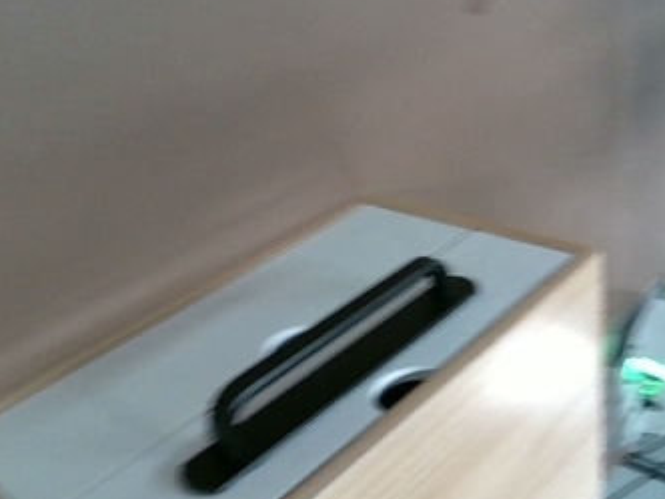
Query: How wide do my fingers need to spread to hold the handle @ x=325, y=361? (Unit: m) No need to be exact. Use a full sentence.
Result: The physical width of the handle @ x=325, y=361 comes out to 0.04 metres.
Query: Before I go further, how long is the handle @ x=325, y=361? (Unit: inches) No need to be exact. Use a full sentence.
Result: End to end, the handle @ x=325, y=361 spans about 7 inches.
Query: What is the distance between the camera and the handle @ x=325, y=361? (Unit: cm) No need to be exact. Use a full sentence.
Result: From where the picture was taken, the handle @ x=325, y=361 is about 40 centimetres away.
